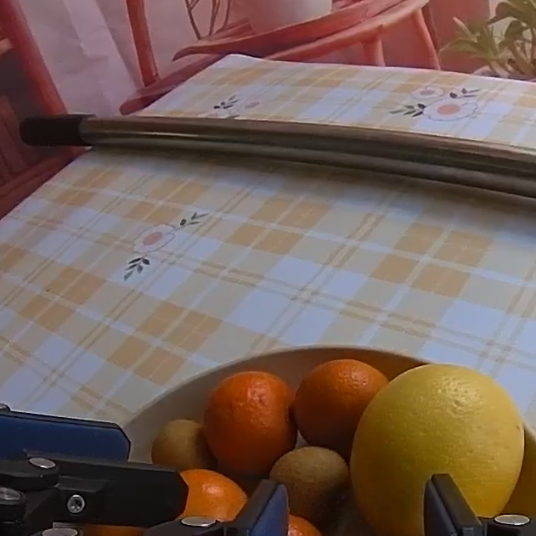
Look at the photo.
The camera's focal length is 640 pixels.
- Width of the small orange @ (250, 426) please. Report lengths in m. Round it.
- about 0.04 meters
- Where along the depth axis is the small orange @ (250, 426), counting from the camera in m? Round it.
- about 0.23 meters
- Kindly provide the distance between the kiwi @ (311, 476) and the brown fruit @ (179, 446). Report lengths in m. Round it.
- about 0.06 meters
